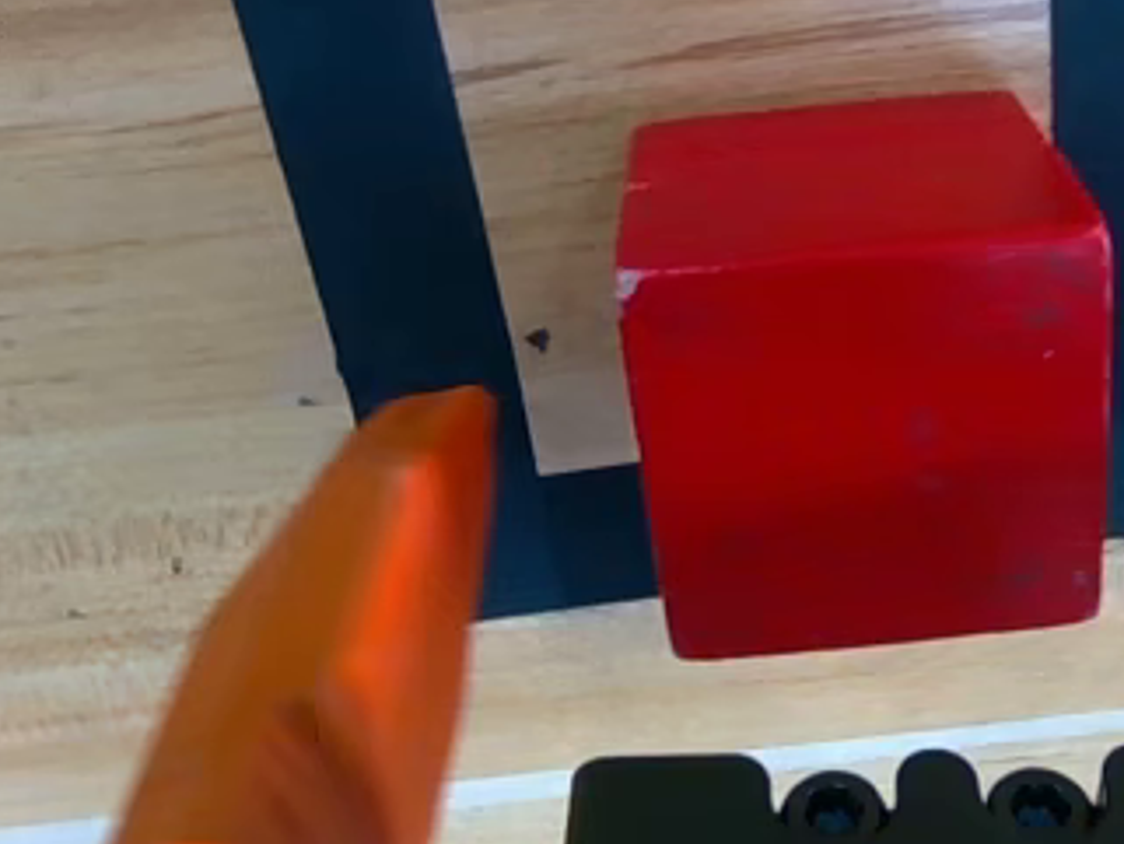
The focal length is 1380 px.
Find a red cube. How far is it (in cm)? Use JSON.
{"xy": [859, 288], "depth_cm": 11.0}
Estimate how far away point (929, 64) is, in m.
0.143
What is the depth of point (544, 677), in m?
0.179
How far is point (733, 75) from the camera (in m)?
0.143
